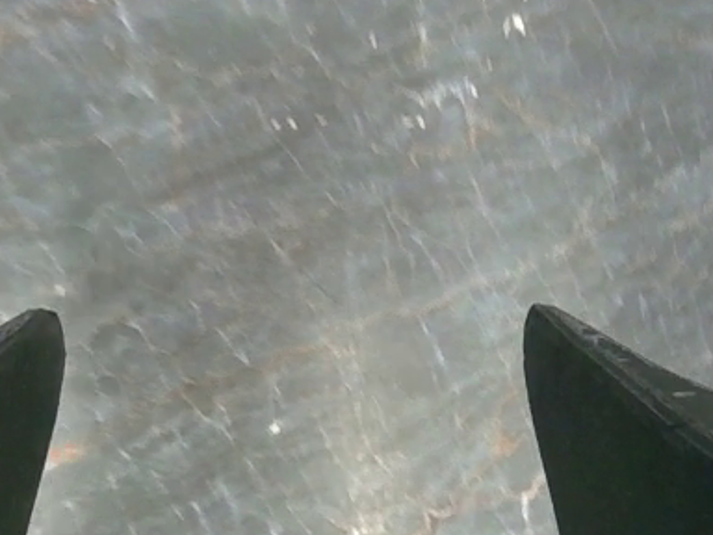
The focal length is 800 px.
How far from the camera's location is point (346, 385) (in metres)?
0.36

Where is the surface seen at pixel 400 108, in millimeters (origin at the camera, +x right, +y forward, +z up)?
(19, 369, 73)

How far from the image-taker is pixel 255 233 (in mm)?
347

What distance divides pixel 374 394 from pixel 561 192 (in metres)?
0.13

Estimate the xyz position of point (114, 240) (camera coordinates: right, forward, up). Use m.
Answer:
(-0.101, 0.328, 0.011)

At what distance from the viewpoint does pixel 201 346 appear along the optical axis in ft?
1.11

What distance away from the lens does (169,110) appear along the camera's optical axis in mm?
337

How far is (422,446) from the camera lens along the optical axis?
1.200 ft

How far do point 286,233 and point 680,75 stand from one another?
22.3 cm

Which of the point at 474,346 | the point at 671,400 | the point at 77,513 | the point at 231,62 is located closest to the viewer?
the point at 671,400

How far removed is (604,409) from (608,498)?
0.039 ft

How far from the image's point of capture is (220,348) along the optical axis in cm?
34.0

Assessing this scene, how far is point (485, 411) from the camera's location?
37.6 cm

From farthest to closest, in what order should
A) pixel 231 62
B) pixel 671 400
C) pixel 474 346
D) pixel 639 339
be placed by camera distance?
pixel 639 339 > pixel 474 346 > pixel 231 62 > pixel 671 400

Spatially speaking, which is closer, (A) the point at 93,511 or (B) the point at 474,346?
(A) the point at 93,511

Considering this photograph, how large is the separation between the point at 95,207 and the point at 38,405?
0.681 feet

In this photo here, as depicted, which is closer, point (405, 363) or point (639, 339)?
point (405, 363)

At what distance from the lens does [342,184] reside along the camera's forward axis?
35.9 centimetres

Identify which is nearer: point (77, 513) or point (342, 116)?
point (77, 513)

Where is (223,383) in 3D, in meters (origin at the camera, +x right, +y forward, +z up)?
(-0.057, 0.340, -0.049)

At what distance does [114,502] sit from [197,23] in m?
0.20

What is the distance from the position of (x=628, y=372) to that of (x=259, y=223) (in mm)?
251

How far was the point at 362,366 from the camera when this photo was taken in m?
0.36
